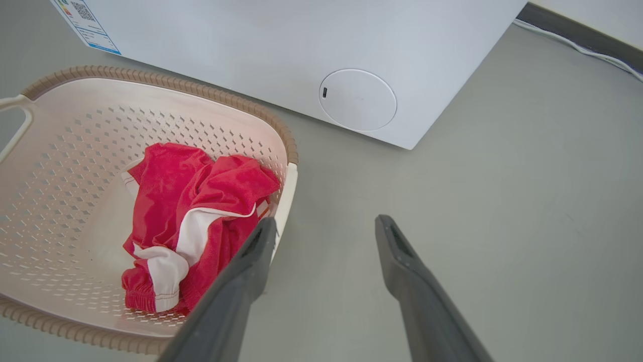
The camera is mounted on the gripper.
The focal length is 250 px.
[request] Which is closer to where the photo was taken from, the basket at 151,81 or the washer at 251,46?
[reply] The basket.
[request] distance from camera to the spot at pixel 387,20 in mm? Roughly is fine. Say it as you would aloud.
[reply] Two hundred thirteen millimetres.
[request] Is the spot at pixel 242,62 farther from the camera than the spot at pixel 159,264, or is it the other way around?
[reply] The spot at pixel 242,62.
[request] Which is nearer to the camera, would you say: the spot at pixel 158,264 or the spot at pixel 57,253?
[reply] The spot at pixel 158,264.
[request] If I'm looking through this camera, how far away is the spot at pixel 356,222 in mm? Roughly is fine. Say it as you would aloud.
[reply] Three hundred seventy-four millimetres.
